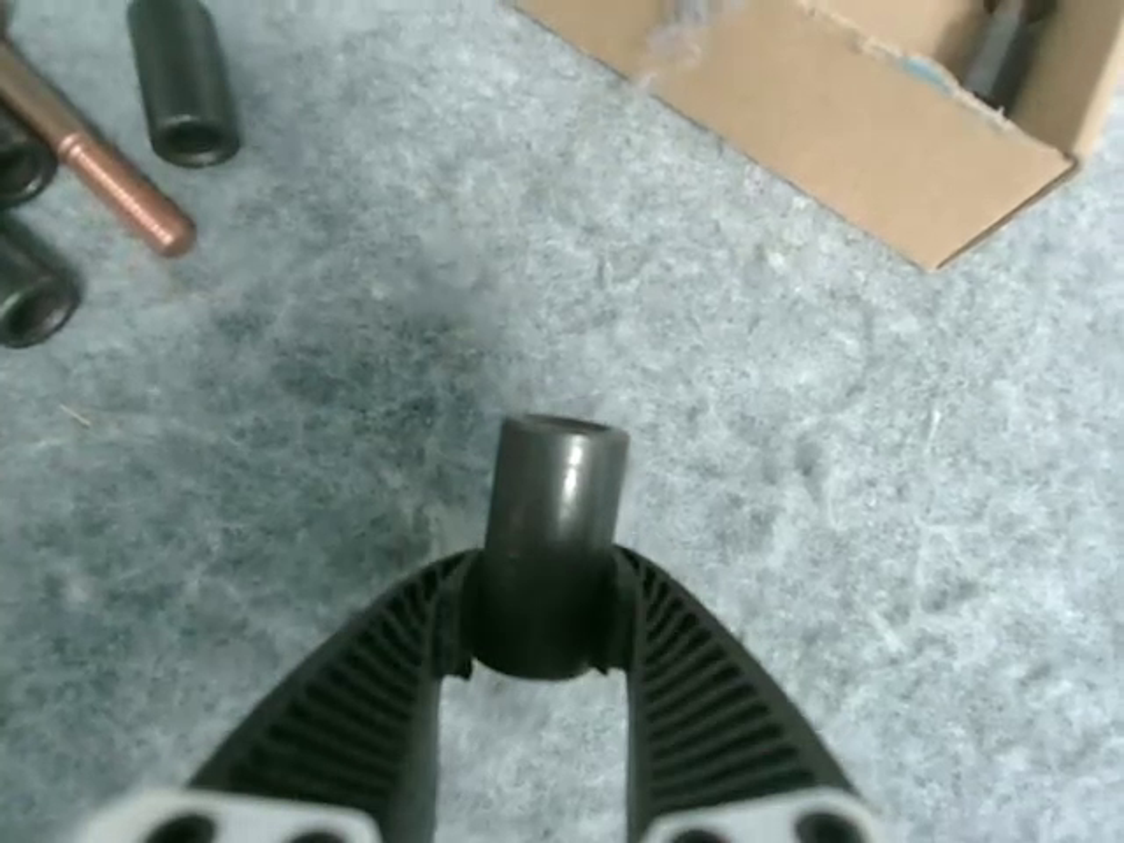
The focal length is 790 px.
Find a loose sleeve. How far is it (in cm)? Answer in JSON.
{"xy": [180, 79], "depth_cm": 16.7}
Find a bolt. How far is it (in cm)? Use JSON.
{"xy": [97, 162], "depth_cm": 16.2}
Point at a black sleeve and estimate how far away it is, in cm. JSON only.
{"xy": [550, 501], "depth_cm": 10.8}
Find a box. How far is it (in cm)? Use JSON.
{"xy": [826, 97], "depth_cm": 18.1}
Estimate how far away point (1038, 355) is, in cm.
21.2
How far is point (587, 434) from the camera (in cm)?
10.9
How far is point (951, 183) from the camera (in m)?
0.18
